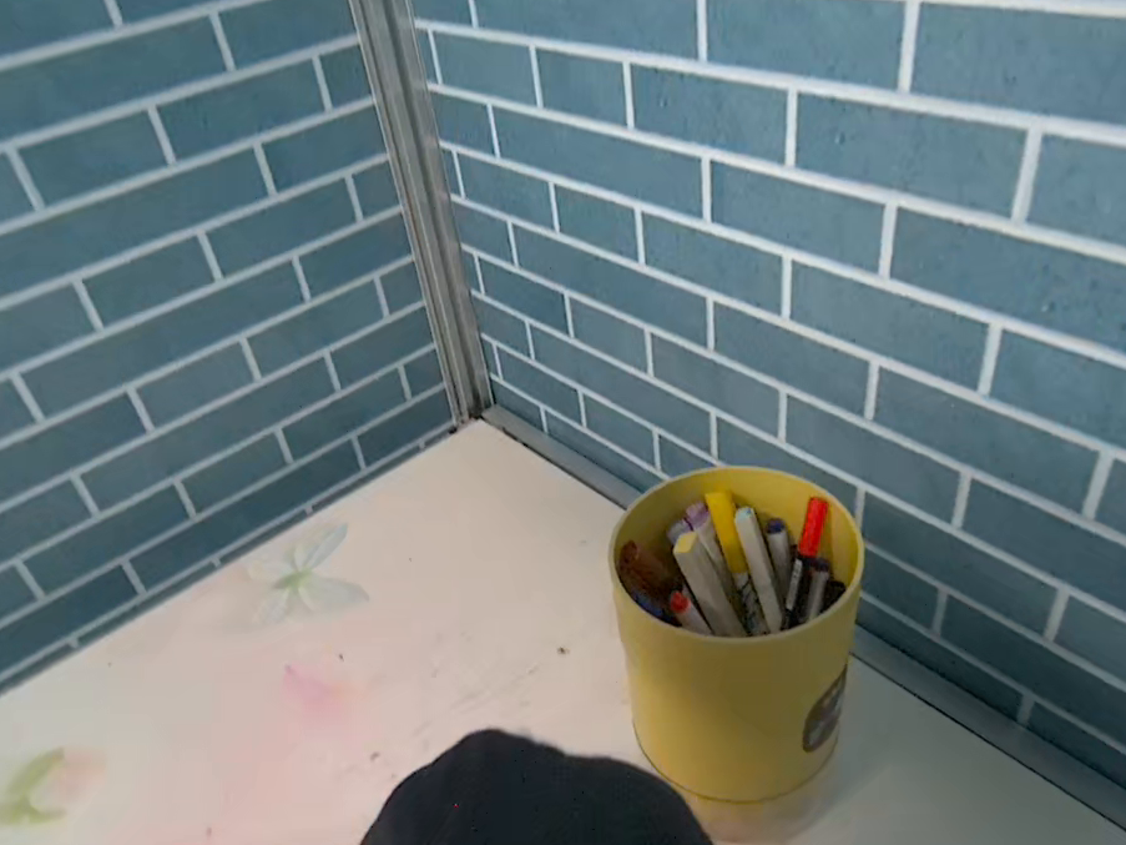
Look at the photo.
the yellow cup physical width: 0.104 m
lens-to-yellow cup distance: 0.375 m
